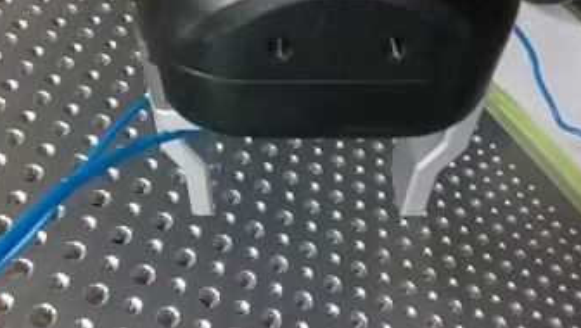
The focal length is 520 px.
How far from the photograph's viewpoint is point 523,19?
2.060 feet

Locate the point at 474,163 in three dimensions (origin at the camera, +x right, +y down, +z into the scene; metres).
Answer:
(0.129, 0.000, 0.377)

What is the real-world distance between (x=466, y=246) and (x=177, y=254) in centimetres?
17.7

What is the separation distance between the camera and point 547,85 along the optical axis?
0.533 m

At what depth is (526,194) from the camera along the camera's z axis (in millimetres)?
382

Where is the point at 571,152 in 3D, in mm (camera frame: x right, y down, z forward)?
(238, -9, 460)

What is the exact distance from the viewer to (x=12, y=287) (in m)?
0.183

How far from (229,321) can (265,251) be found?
0.042 metres

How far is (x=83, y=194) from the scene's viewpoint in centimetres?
21.9

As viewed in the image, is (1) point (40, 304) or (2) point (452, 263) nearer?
(1) point (40, 304)

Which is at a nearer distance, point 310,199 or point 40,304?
point 40,304

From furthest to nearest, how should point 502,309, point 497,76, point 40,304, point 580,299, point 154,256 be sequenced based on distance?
point 497,76, point 580,299, point 502,309, point 154,256, point 40,304

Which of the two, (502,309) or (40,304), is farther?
(502,309)

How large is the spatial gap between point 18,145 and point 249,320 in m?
0.123

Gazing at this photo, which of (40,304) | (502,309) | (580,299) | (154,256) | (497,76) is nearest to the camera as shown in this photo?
(40,304)

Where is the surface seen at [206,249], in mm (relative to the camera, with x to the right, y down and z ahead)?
(-37, 38, 229)

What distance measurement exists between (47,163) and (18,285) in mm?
58

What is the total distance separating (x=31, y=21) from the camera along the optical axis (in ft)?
0.884

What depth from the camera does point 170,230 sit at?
227mm

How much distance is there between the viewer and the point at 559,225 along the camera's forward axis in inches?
14.76

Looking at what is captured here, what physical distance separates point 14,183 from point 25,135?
0.087 feet

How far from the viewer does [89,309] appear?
19.0cm

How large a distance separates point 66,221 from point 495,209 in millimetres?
266
